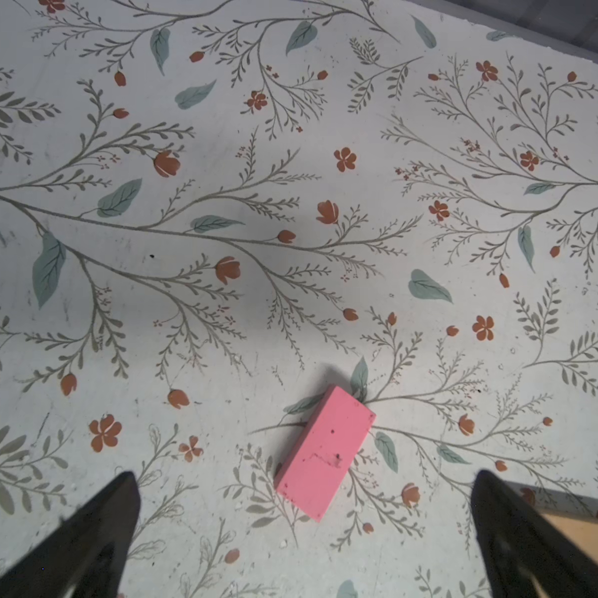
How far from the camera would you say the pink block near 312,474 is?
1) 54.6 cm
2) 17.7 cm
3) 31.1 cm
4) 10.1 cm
2)
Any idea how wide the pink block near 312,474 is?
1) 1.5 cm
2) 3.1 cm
2)
